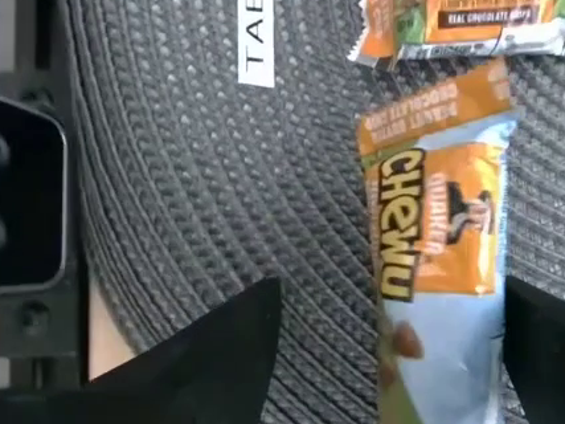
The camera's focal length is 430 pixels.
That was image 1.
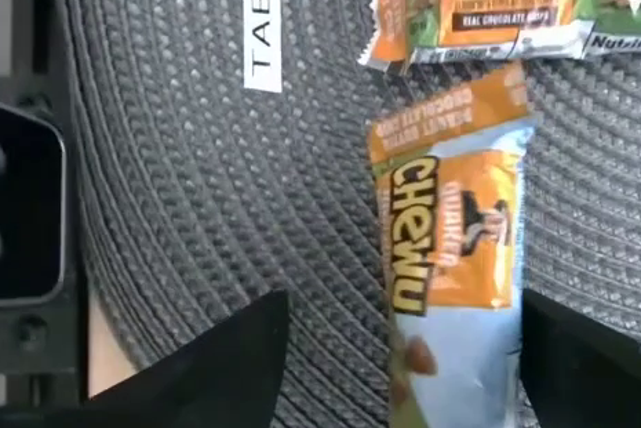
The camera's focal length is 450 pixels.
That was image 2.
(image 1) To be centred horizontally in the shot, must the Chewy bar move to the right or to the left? left
